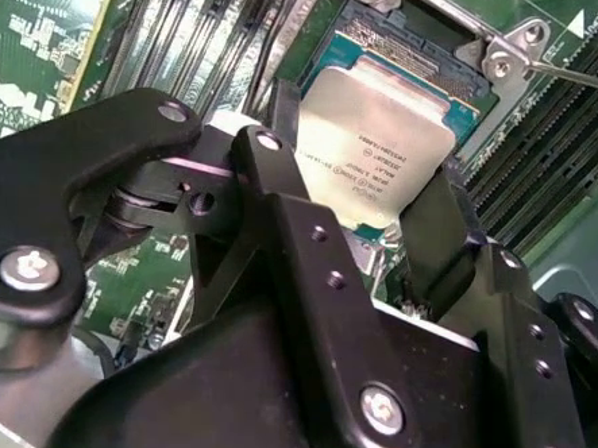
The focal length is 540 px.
I want the one farther from the camera, the spot at pixel <0, 298> or the spot at pixel <574, 54>.
=> spot at pixel <574, 54>
The spot at pixel <496, 227> or the spot at pixel <402, 105>: which one is farther away from the camera?
=> spot at pixel <496, 227>
What's the z-distance of the cpu located at <386, 138> from the camera in cm? Number only.
=> 14.2
I'd like to know how much farther the spot at pixel <473, 294> is than the spot at pixel <305, 405> from where the camera is. Answer in cm. Number only.
=> 4.5
